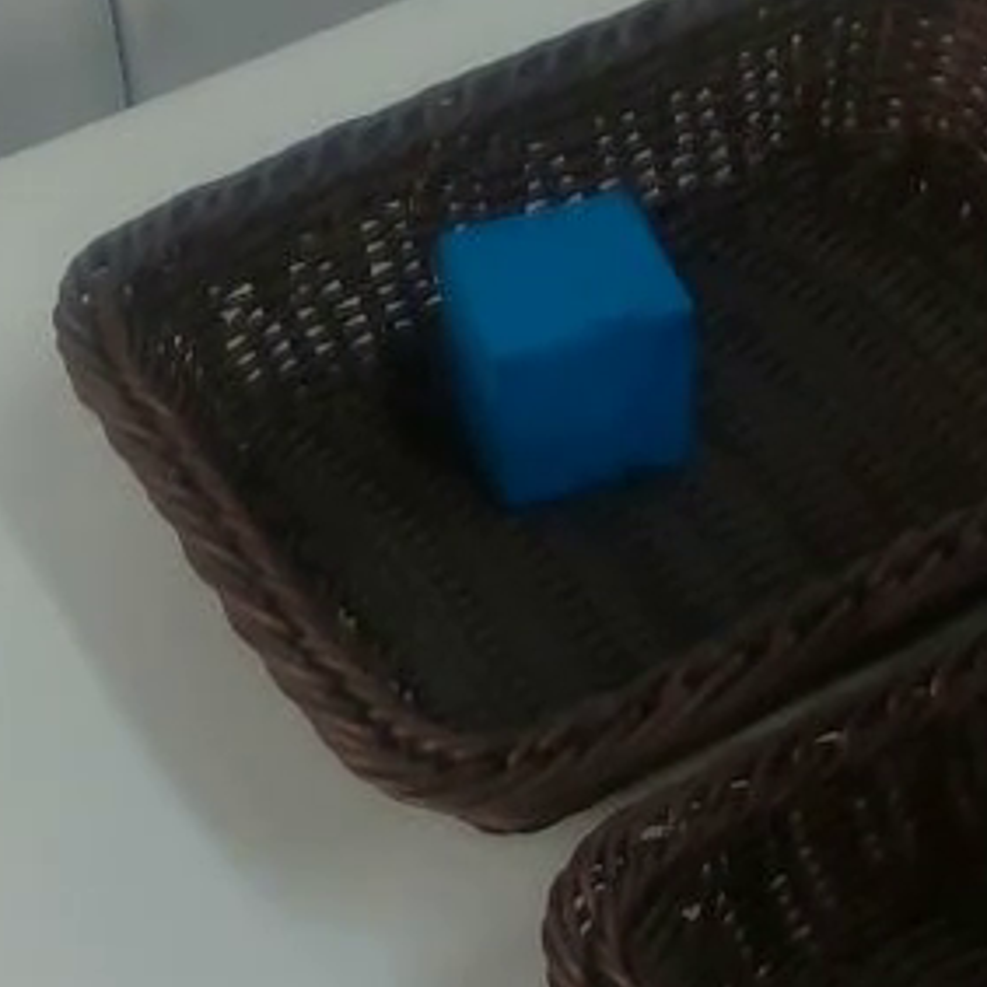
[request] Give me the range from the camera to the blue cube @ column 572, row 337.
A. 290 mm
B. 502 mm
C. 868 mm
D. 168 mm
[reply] B
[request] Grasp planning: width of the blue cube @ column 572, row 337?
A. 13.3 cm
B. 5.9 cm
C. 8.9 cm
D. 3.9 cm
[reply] B
